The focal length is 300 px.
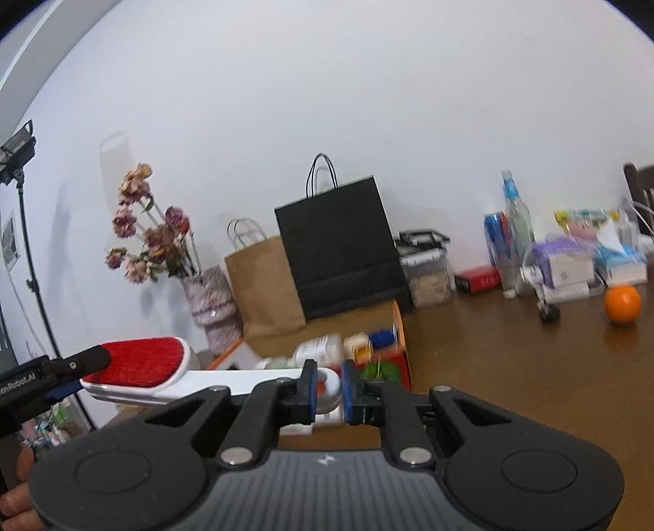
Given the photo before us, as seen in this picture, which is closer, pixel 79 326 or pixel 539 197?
pixel 539 197

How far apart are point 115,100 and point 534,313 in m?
1.53

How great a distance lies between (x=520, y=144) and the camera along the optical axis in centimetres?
63.1

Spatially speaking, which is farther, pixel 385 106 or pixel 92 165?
pixel 92 165

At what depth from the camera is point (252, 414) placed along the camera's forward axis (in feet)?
0.24

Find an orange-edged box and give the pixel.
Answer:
(400, 346)

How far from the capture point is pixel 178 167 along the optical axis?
84.2 cm

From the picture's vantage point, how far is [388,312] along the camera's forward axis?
1.880 ft

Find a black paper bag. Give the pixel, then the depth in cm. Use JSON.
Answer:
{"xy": [338, 245], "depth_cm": 69.4}

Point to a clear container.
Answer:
(429, 274)

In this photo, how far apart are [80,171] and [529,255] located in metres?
1.64

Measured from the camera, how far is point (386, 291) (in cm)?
69.3

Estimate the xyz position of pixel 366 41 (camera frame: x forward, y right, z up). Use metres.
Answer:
(0.637, 0.110, 0.722)

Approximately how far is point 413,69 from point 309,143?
368 mm

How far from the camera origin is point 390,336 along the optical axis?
0.54 meters

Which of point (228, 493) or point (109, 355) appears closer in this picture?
point (228, 493)

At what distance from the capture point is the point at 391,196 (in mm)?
748

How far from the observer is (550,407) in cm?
24.1

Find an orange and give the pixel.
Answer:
[621, 302]

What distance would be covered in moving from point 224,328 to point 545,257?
810 millimetres

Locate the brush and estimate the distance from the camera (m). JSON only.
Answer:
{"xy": [163, 371], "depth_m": 0.164}

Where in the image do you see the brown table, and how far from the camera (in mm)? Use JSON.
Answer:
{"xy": [530, 367], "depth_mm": 323}

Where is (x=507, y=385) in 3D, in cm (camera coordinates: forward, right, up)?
(31.2, 21.9, -11.1)
